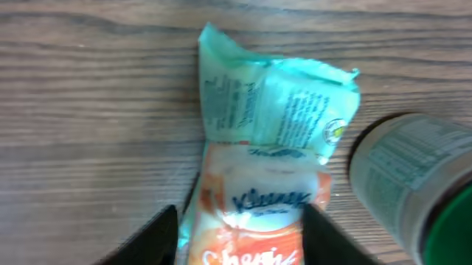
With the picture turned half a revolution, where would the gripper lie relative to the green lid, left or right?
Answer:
right
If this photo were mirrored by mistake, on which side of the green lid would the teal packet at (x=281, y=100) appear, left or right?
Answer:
right
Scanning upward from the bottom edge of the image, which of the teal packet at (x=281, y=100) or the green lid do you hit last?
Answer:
the teal packet
